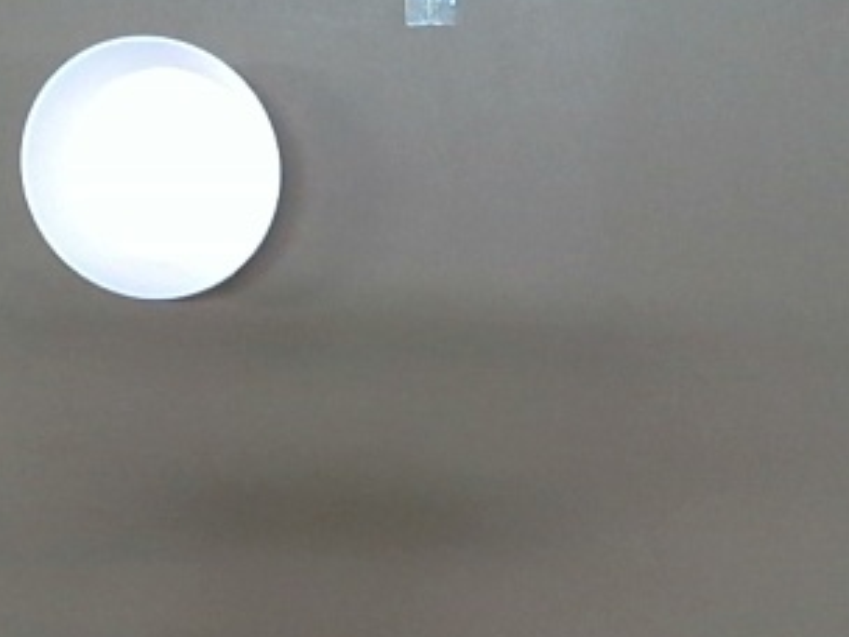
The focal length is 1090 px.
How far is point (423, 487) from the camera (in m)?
0.587
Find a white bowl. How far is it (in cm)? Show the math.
Location: (149, 143)
Opposite edges: (150, 37), (150, 297)
Apparent size = 297 - 37 = 260 px
True size ≈ 12.4 cm
Depth = focal length * true size / apparent size = 1090 * 12.4 / 260 = 52.0 cm
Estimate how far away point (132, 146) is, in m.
0.536
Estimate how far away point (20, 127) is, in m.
0.538
